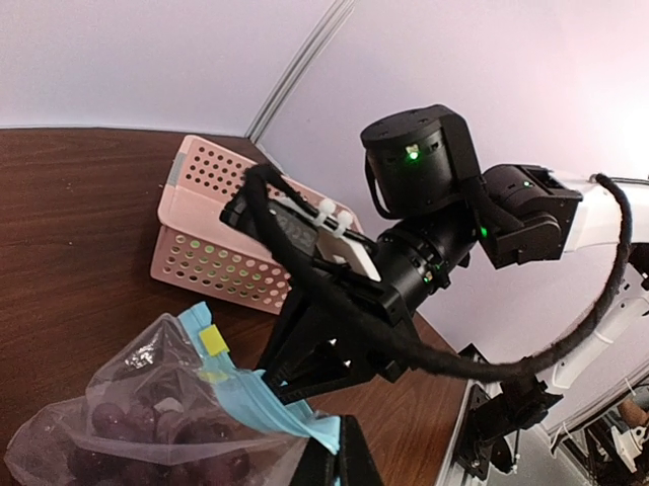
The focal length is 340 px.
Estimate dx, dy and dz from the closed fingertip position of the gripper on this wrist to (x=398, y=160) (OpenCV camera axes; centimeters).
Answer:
(3.8, -11.0, 10.8)

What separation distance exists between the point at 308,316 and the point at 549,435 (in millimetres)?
729

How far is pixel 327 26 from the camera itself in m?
0.67

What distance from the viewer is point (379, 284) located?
19.5cm

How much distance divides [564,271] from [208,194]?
64.7 centimetres

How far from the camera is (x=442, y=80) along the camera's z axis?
593mm

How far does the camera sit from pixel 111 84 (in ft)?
1.39

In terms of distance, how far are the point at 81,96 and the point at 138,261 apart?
0.32 m

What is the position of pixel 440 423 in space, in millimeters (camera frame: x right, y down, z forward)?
(154, 245, 433)

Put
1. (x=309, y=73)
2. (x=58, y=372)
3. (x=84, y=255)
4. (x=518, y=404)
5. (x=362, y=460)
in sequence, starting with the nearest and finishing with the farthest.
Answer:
(x=362, y=460), (x=58, y=372), (x=84, y=255), (x=518, y=404), (x=309, y=73)

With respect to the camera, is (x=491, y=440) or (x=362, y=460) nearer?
(x=362, y=460)

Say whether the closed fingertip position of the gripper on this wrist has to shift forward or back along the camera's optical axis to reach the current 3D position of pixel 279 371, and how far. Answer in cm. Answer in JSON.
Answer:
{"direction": "forward", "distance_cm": 10.3}

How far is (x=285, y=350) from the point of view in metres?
0.20

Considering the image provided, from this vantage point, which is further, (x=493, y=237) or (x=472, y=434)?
(x=472, y=434)

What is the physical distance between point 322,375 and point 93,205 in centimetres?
33.4

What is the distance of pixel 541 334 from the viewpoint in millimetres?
595

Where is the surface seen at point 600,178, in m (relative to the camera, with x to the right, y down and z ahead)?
(0.236, -0.066, 0.233)

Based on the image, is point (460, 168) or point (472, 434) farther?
point (472, 434)

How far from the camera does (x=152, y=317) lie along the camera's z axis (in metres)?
0.29

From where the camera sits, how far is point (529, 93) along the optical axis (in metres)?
0.52

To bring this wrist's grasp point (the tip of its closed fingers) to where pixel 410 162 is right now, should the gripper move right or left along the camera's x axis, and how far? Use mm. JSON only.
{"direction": "right", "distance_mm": 46}

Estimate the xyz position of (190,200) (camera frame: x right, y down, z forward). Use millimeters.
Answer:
(-205, -75, 456)

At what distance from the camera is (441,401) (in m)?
0.47

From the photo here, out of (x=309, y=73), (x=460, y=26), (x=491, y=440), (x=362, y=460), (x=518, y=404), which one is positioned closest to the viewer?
(x=362, y=460)

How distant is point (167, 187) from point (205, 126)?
1.390ft

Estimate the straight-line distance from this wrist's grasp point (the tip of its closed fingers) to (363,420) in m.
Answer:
0.31

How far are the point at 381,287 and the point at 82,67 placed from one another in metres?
0.53
